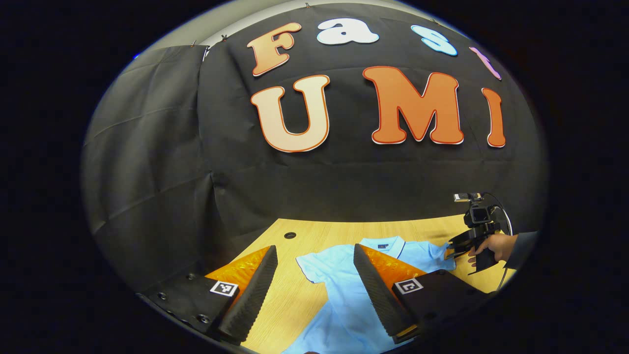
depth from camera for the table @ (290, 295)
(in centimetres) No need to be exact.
33cm.
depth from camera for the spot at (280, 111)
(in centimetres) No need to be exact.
53cm.
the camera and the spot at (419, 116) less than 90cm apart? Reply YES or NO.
YES.
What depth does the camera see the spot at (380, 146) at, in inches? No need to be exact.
19in.
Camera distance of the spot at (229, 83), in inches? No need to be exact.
20in.
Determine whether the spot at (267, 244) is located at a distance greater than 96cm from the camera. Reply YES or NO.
NO.
